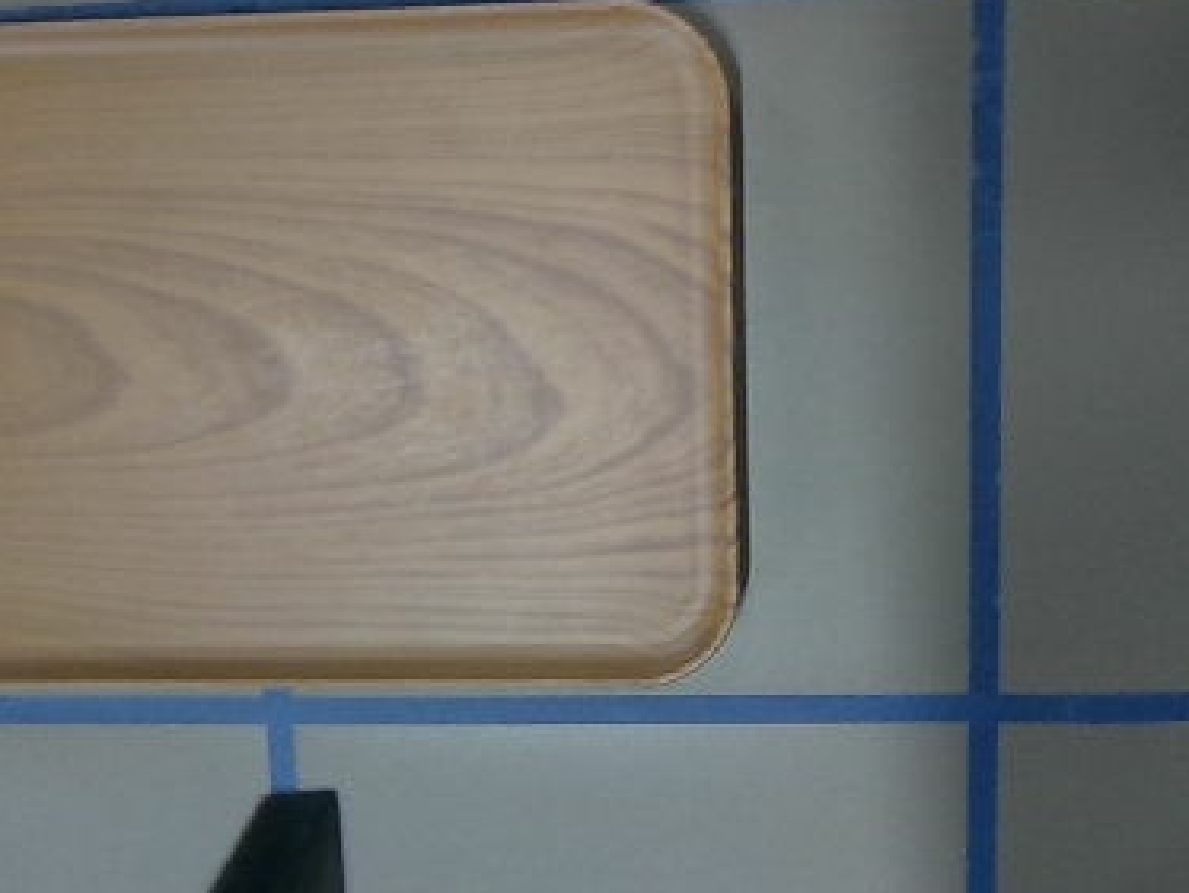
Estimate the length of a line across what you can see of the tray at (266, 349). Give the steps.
Real span: about 22.3 cm
Edge pixels: (260, 18), (275, 678)
Span in the image = sqrt((275 - 260)^2 + (678 - 18)^2) = 660 px
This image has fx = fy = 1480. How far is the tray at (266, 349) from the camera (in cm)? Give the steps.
Distance from the camera = focal length * real span / span in the image = 1480 * 22.3 / 660 = 50.0 cm
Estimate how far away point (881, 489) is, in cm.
48.2
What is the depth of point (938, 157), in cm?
46.4
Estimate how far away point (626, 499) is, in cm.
48.7
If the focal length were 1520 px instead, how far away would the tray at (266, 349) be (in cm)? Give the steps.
Distance from the camera = focal length * real span / span in the image = 1520 * 22.3 / 660 = 51.4 cm
